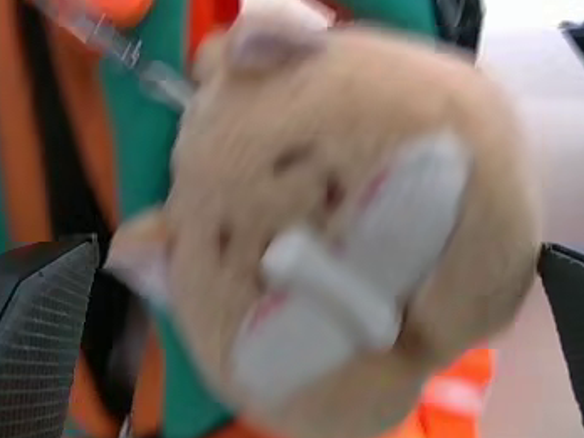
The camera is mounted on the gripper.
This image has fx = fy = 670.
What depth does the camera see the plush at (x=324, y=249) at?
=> I'd say 10 centimetres.
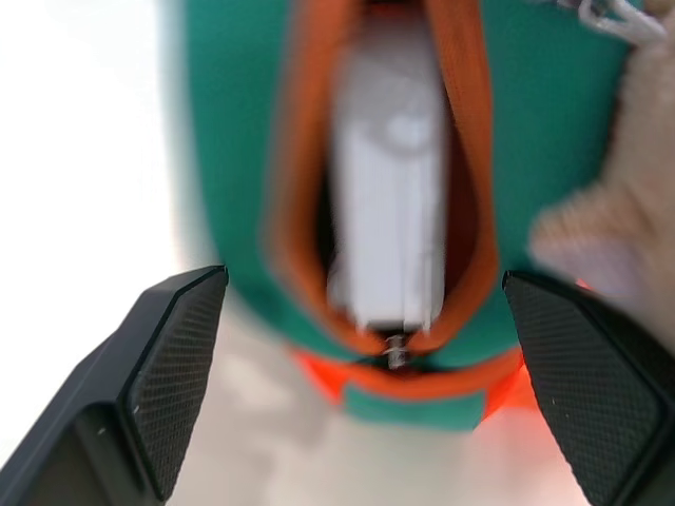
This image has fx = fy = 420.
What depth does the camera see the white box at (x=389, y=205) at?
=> I'd say 8 centimetres.
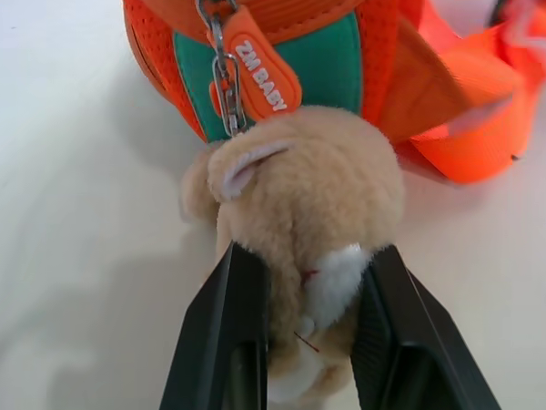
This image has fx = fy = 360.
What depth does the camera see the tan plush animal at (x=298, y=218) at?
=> I'd say 7 centimetres.
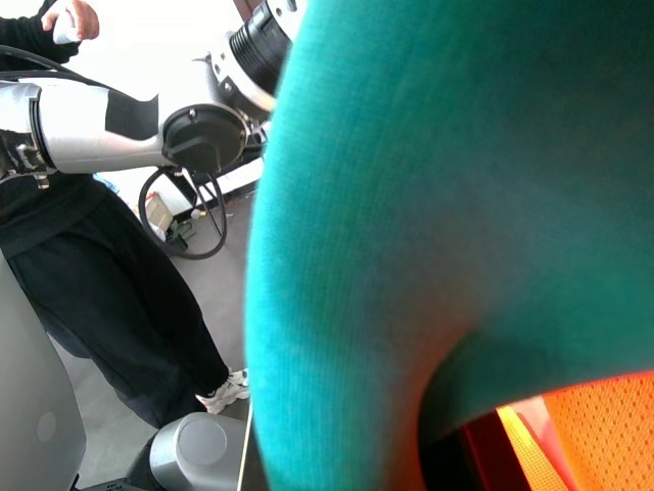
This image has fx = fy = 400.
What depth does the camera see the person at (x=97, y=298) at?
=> I'd say 82 centimetres.
